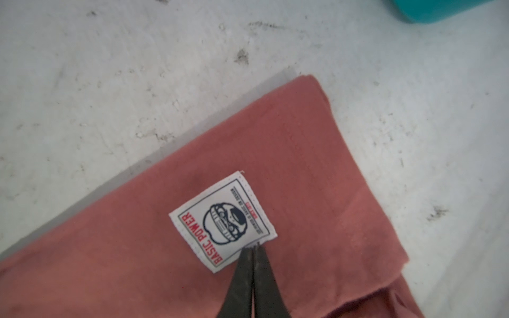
Hey, is the white label located at <221, 222> within 0.05 metres of your fingertips right now? Return a boolean.
=> true
Robot, how far are your fingertips from the red cloth located at <115, 264>?
=> The red cloth located at <115, 264> is 0.070 metres away.
